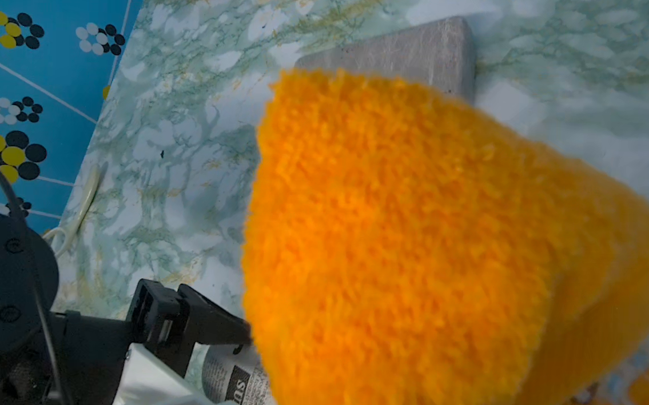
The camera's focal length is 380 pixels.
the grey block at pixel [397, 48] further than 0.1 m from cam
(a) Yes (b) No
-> (a) Yes
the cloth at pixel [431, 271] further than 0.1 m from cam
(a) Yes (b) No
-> (b) No
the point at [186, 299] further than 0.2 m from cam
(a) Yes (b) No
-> (a) Yes
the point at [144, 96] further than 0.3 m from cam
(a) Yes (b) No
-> (a) Yes
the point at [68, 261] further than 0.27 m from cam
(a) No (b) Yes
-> (b) Yes
